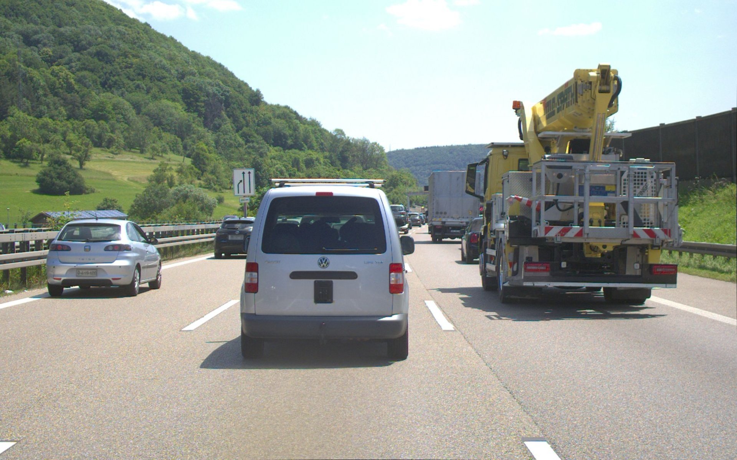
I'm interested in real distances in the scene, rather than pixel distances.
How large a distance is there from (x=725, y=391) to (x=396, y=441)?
3.86m

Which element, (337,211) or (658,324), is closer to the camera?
(337,211)

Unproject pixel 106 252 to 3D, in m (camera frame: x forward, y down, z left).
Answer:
(23.54, 0.47, 4.64)

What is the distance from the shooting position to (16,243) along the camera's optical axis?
90.9ft

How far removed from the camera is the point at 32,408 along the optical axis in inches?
404

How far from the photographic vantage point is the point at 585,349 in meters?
14.7

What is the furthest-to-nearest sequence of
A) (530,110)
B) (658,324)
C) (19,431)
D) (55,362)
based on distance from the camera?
(530,110) → (658,324) → (55,362) → (19,431)

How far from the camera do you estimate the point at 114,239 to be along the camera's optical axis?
23.6 m

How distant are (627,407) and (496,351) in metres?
4.17

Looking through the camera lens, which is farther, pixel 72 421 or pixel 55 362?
pixel 55 362

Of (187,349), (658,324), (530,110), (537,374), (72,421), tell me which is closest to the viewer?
(72,421)

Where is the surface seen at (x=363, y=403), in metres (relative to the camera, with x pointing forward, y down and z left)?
(10.59, 1.42, 0.02)

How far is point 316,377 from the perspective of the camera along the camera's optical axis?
12108 millimetres

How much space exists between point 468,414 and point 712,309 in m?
11.7

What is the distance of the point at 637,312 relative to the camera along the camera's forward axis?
20.2 m

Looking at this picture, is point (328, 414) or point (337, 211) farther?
point (337, 211)

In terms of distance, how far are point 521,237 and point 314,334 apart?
895cm

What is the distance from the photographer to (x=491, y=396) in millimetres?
10930

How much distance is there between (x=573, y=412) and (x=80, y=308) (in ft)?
40.7

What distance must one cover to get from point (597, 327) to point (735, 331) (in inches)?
69.9

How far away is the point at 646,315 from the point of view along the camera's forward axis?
63.9 feet

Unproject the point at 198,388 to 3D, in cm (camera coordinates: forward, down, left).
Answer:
(1150, 142, 146)

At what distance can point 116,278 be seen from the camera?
76.9ft
